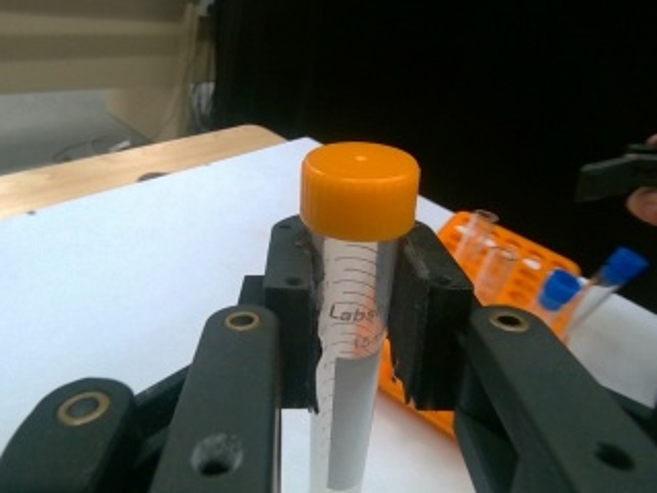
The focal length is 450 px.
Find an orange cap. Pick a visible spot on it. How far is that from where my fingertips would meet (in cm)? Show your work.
Where the fingertips would meet: pixel (341, 254), depth ≈ 11.2 cm
Orange cap: pixel (360, 175), depth ≈ 8.4 cm
Ahead = object depth - fingertip depth = 8.4 - 11.2 = -2.8 cm
Right of the fingertips ≈ 0.1 cm
Down from the fingertips ≈ -1.5 cm
Distance = √(ahead² + right² + down²) = √((-2.8)² + 0.1² + (-1.5)²) = 3.2 cm
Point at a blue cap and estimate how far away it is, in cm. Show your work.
Location: (623, 266)
Opposite edges: (609, 279), (635, 253)
Apparent size = √((635 - 609)² + (279 - 253)²) = 37 px
Physical size ≈ 2.1 cm
Distance = focal length × physical size / apparent size = 450 × 2.1 / 37 = 25.5 cm
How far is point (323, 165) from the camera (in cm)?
8.8
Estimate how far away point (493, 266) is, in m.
0.264
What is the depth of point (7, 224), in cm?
35.6
